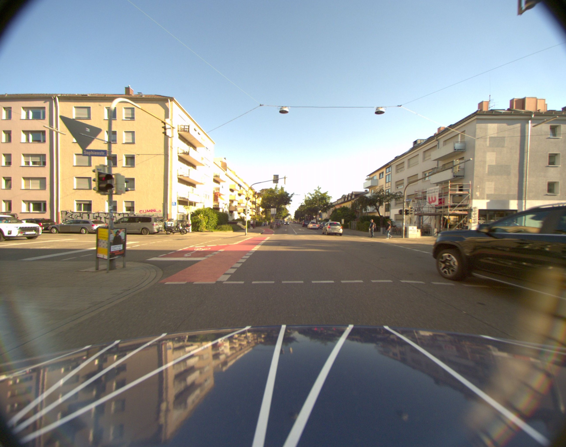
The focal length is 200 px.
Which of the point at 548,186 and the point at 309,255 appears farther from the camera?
the point at 548,186

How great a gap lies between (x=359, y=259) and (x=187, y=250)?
858cm

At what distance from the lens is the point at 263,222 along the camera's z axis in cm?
5597

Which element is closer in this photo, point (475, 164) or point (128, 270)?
point (128, 270)

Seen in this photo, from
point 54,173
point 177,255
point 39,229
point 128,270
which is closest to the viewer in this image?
point 128,270

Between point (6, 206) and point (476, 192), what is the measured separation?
174ft

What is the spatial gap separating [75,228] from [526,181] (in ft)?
148

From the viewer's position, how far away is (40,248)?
1049 cm

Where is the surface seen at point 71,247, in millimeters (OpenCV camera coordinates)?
(-11837, 1222, 11062)

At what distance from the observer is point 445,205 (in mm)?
23206

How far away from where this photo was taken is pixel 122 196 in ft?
19.7

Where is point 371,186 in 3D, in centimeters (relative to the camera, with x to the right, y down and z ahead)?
(1927, -870, 4407)

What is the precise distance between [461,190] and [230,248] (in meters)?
28.9

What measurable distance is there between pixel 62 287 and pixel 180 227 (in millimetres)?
15669

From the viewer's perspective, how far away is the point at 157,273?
6.26 meters

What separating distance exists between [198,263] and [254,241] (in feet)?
25.5

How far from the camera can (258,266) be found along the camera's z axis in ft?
22.7

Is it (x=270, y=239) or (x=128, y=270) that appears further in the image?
(x=270, y=239)

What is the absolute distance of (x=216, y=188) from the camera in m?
37.2

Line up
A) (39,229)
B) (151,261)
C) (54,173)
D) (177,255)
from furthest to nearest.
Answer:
1. (54,173)
2. (39,229)
3. (177,255)
4. (151,261)

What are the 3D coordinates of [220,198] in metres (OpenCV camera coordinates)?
(-13.49, -5.85, 42.06)

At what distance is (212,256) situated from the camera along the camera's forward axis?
877 cm

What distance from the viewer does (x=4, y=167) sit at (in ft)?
77.6
